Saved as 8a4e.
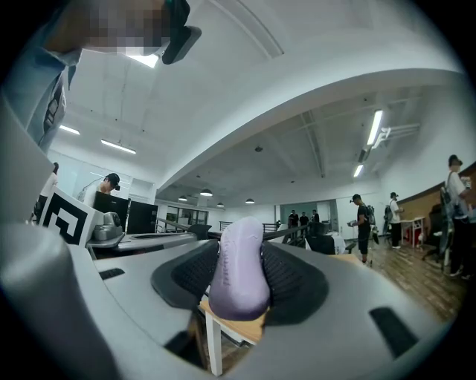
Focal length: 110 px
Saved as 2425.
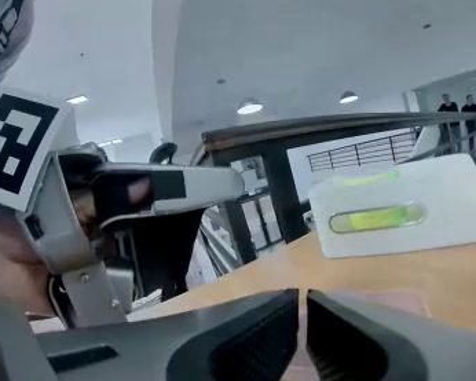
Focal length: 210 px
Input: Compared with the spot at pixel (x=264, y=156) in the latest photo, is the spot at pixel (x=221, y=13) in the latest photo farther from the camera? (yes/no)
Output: Yes
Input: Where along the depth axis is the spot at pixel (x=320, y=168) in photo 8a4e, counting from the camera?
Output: 4.36 metres
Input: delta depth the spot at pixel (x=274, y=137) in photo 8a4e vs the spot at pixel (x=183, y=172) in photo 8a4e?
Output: 0.73 metres
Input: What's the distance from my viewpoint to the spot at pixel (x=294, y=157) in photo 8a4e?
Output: 4.11 metres
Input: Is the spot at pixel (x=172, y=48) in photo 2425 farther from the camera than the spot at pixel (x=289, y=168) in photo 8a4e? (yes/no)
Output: No
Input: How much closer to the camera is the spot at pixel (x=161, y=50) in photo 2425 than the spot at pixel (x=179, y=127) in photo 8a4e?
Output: 1.30 metres
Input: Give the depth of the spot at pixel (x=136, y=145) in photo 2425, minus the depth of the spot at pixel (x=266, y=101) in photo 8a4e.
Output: 4.09 metres
